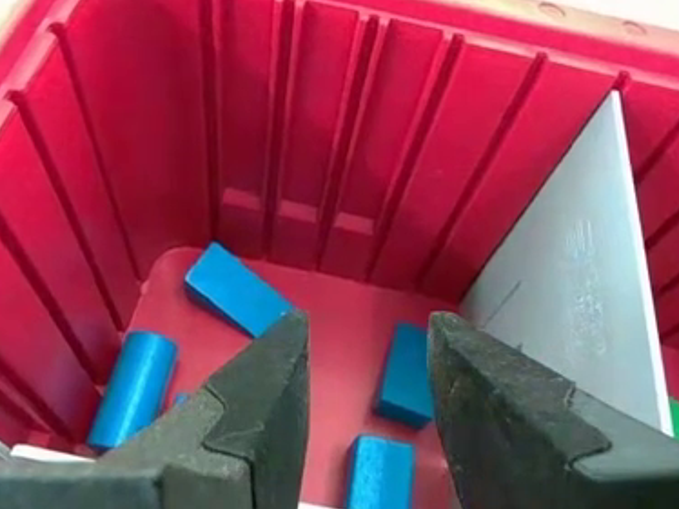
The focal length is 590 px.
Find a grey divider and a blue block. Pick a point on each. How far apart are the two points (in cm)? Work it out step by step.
Grey divider: at (558, 299), depth ~ 23.5 cm
Blue block: at (224, 282), depth ~ 35.0 cm
Difference in the image plane ~ 15.2 cm
Depth difference = 35.0 - 23.5 = 11.5 cm
Total distance = sqrt(difference in the image plane**2 + depth difference**2) = sqrt(15.2**2 + 11.5**2) = 19.1 cm
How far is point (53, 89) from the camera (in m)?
0.203
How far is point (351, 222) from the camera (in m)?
0.329
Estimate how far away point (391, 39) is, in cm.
22.7
